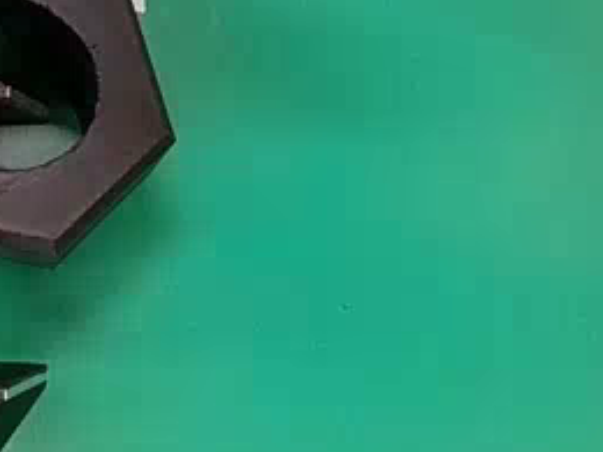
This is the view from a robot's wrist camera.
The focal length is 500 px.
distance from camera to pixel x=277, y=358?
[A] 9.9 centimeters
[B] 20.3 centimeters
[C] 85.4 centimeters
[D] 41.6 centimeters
B
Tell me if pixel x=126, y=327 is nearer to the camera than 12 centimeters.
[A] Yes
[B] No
B
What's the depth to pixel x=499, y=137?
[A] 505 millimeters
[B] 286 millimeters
B
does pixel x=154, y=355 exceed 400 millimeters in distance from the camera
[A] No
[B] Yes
A
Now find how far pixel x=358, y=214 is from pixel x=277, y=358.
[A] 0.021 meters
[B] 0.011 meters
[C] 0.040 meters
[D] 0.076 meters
D
